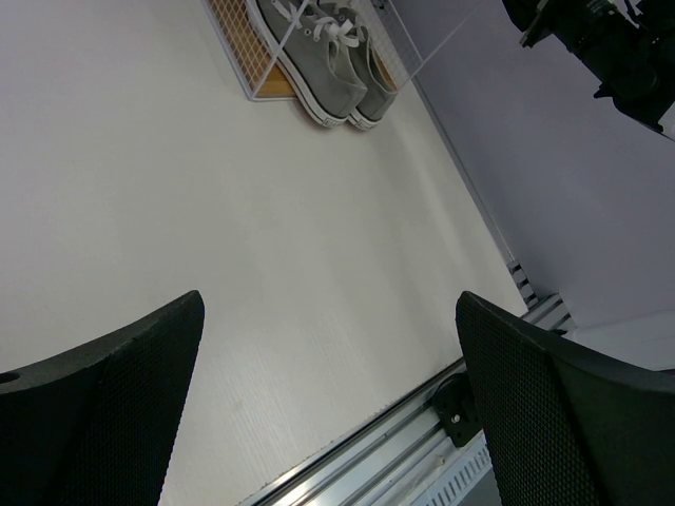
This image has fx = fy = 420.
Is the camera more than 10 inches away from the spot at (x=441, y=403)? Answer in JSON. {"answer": true}
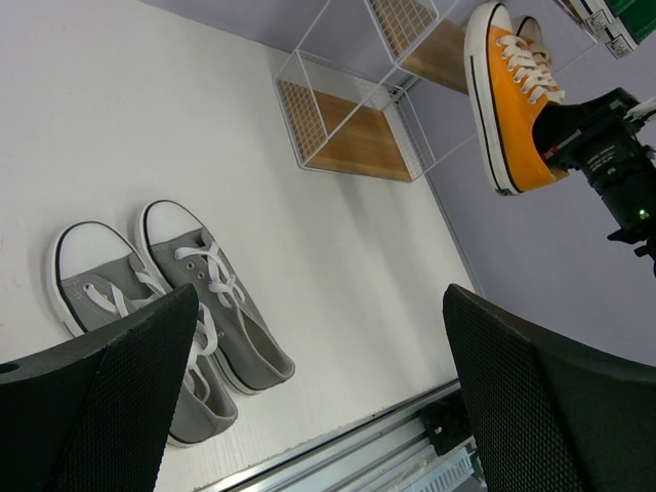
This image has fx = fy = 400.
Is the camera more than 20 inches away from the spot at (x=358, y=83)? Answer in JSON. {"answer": true}
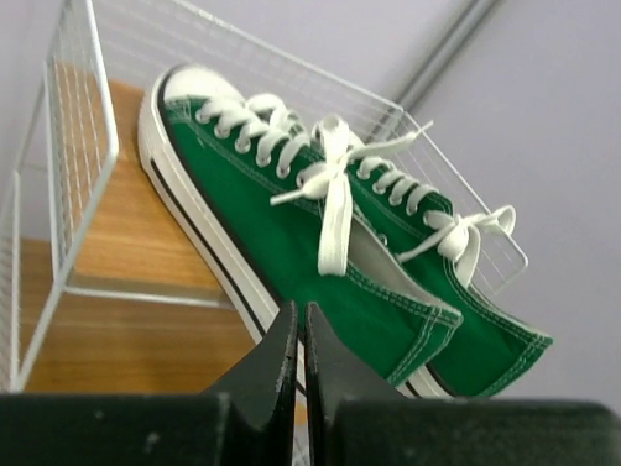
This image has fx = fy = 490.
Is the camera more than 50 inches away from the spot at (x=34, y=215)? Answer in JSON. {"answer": false}
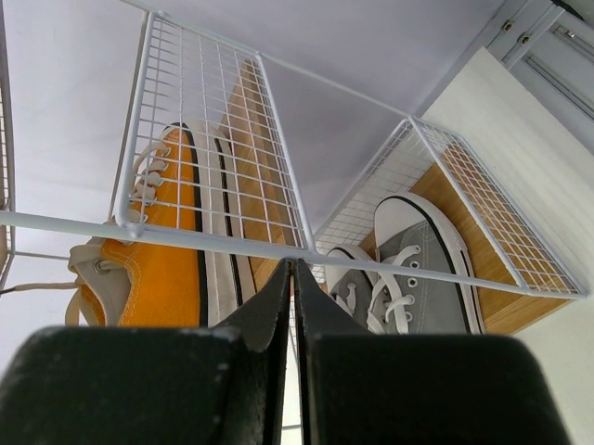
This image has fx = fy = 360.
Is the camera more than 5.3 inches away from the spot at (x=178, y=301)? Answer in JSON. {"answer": true}
